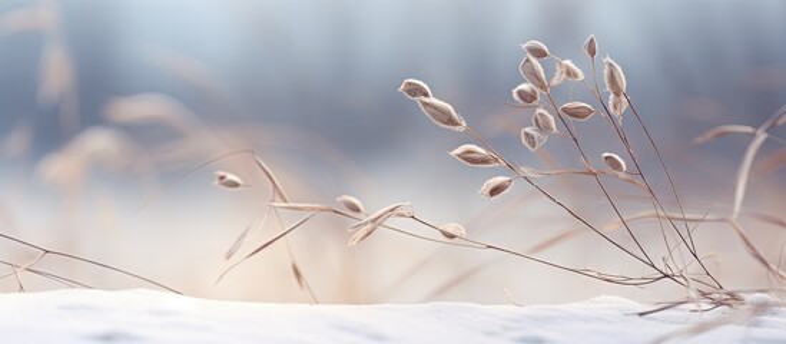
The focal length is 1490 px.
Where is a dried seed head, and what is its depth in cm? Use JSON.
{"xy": [375, 221], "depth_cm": 42.6}
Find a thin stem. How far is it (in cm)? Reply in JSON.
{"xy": [600, 182], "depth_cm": 47.7}
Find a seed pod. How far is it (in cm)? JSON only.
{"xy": [476, 156], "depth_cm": 44.1}
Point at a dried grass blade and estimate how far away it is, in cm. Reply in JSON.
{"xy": [265, 245], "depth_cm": 45.1}
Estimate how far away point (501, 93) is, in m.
0.569
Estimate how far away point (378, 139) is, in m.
0.563
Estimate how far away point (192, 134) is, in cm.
52.5
